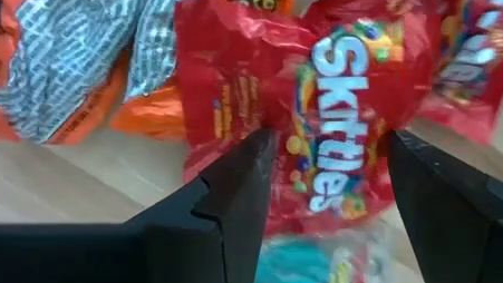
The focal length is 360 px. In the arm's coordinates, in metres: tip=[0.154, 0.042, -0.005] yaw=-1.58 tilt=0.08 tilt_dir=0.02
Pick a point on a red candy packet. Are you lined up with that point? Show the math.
Red candy packet: pixel (322, 79)
Where the gripper would land: (340, 149)
Gap right in the image: about -0.006 m
Gap up in the image: about 0.024 m
Image right, in the arm's axes = (cos(yaw), sin(yaw)) = (cos(-1.58), sin(-1.58)) = (-0.009, -1.000)
Image up, in the arm's axes = (-sin(yaw), cos(yaw)) = (1.000, -0.009)
Move = gap right * image right + gap up * image up = -0.006 * (-0.009, -1.000) + 0.024 * (1.000, -0.009) = (0.024, 0.006) m
Target = tip + move = (0.154, 0.042) + (0.024, 0.006) = (0.178, 0.048) m
Length of the move = sqrt(0.024^2 + 0.006^2) = 0.025 m
Lined up (within 0.02 m)? 0.025 >= 0.02, so no
